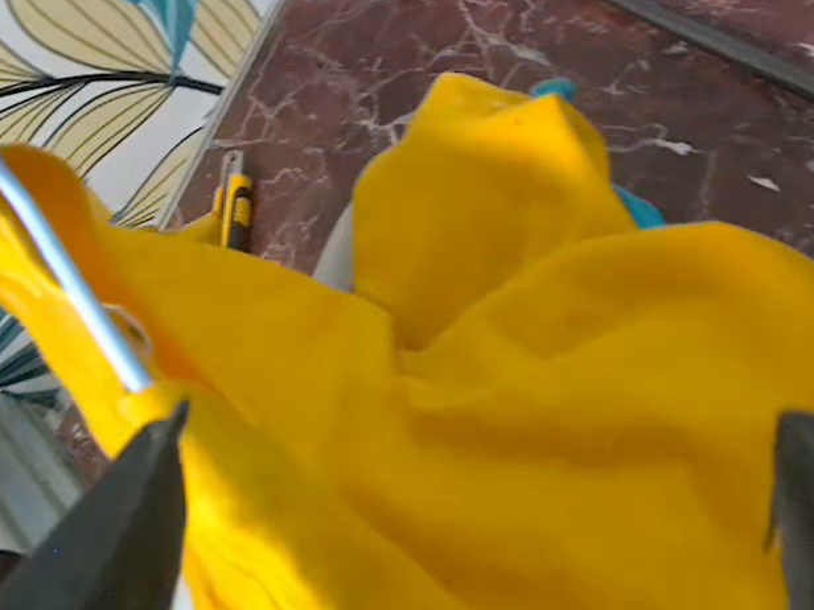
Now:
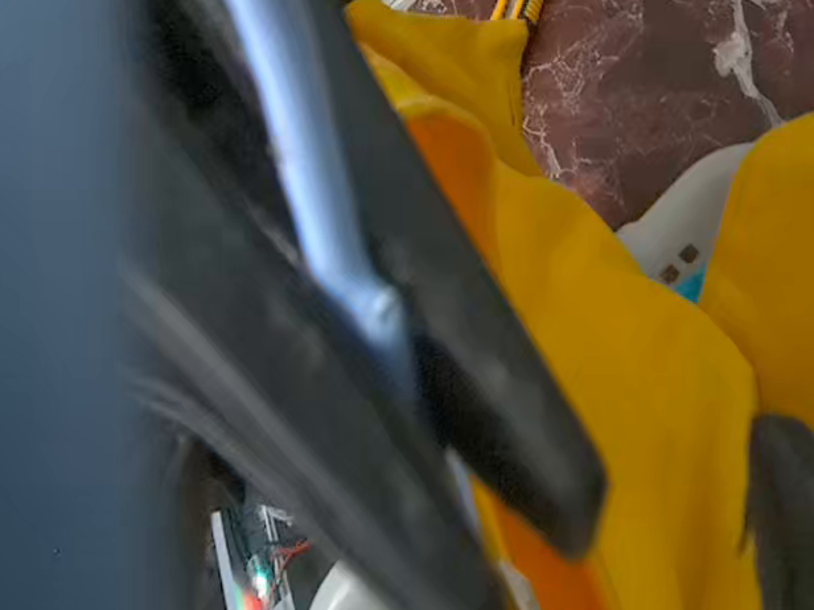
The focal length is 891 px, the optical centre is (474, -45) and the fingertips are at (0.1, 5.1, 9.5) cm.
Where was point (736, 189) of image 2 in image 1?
[356, 206]
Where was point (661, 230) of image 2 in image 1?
[329, 280]
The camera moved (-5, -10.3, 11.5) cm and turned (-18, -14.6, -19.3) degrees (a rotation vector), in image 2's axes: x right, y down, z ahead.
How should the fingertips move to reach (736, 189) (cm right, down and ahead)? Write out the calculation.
Match in image 1: (356, 206)
Lens distortion: small
With the camera's turn undone = (356, 206) rotated by (18, 14.6, 19.3) degrees = (555, -90)
Parallax in y = -90 - 189 = -279 px
Pixels from centre = -90 - (-45) = -45 px
Depth = (focal length * move down - pixels from centre * move ahead) / parallax = (891 * (-10.3) - (-45) * 11.5) / (-279) = (-9177.3 - (-517.5)) / (-279) = -8659.8 / (-279) = 31.0 cm
Right of the camera ~ 9.1 cm
Down from the camera ~ 7.6 cm
From the fingertips = (right, down, depth) - fingertips = (9.1, 7.6, 31.0) - (0.1, 5.1, 9.5) = (9.0, 2.5, 21.5) cm
Between the fingers? no
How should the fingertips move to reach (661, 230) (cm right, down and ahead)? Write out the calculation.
Match in image 1: (329, 280)
Lens distortion: small
With the camera's turn undone = (329, 280) rotated by (18, 14.6, 19.3) degrees = (510, -36)
Parallax in y = -36 - 230 = -266 px
Pixels from centre = -36 - (-45) = 9 px
Depth = (focal length * move down - pixels from centre * move ahead) / parallax = (891 * (-10.3) - 9 * 11.5) / (-266) = (-9177.3 - 103.5) / (-266) = -9280.8 / (-266) = 34.9 cm
Right of the camera ~ 7.3 cm
Down from the camera ~ 10.1 cm
From the fingertips = (right, down, depth) - fingertips = (7.3, 10.1, 34.9) - (0.1, 5.1, 9.5) = (7.2, 5.0, 25.4) cm
Between the fingers? no
